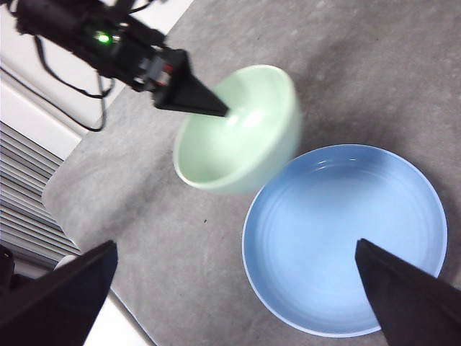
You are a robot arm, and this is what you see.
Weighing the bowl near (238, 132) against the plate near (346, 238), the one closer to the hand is the plate.
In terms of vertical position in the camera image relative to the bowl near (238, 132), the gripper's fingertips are further down.
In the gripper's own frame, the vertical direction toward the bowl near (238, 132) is down.
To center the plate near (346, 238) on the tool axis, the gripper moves 4.4 inches right and 4.4 inches down.
